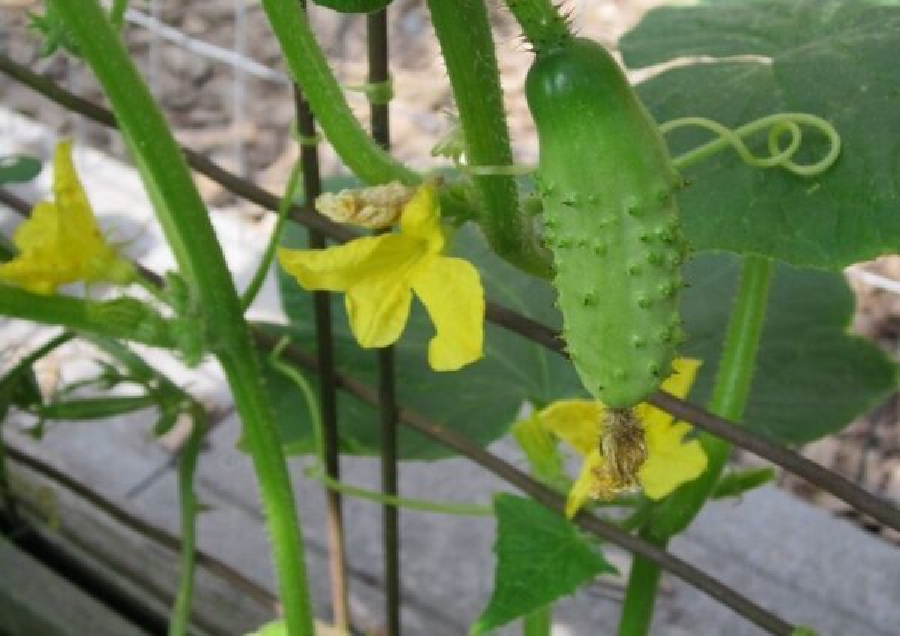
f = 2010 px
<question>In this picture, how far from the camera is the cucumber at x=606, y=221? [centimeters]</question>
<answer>34.7 centimeters</answer>
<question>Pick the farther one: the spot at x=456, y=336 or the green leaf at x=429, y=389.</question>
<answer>The green leaf at x=429, y=389</answer>
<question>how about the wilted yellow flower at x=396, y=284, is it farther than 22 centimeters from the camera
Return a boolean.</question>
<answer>True</answer>
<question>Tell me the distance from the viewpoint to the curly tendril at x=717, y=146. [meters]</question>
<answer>0.410 meters</answer>
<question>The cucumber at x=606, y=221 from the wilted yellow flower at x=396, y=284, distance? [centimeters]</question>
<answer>6.9 centimeters</answer>
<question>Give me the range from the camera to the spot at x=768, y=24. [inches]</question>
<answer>19.2 inches</answer>
